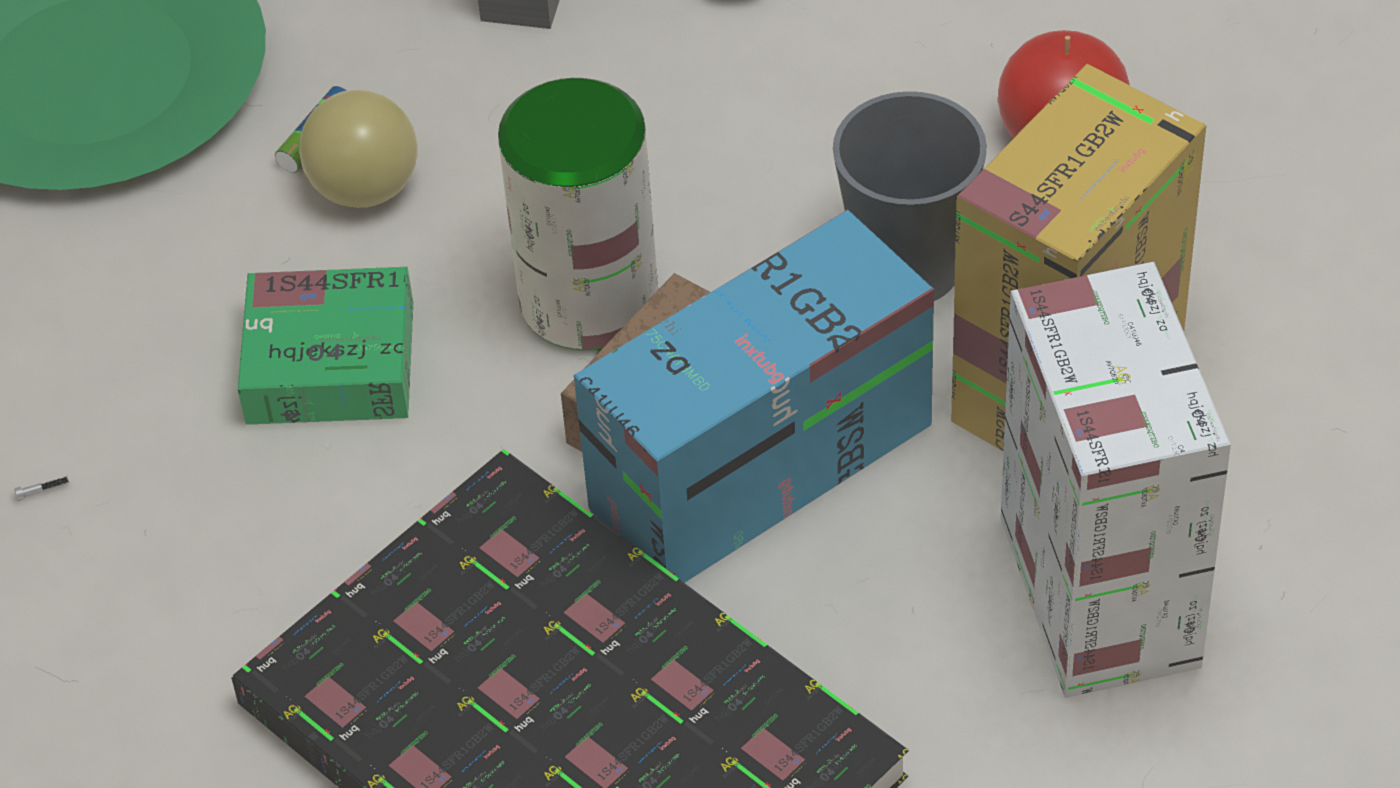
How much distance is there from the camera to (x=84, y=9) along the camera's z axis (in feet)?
5.710

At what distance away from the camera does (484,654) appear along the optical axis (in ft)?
4.785

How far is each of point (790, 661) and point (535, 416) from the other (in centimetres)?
18.1

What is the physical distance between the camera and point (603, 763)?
1421mm

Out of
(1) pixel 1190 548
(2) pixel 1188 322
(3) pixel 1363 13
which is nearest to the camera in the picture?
(1) pixel 1190 548

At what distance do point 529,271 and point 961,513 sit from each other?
0.743 feet

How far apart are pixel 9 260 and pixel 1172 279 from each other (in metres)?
0.559

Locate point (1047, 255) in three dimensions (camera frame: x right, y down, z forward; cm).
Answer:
(14.5, -5.8, 141.9)

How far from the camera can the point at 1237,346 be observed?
157.5cm

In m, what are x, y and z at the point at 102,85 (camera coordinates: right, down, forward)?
(-0.300, -0.155, 1.706)

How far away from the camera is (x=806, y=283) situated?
4.863ft

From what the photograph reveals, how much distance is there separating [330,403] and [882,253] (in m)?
0.267

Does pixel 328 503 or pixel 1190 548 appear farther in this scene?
pixel 328 503

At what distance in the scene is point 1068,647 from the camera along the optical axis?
1427 millimetres

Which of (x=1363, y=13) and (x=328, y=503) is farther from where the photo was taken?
(x=1363, y=13)

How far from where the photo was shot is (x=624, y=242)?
153.7 centimetres

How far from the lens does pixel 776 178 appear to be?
1.653 m
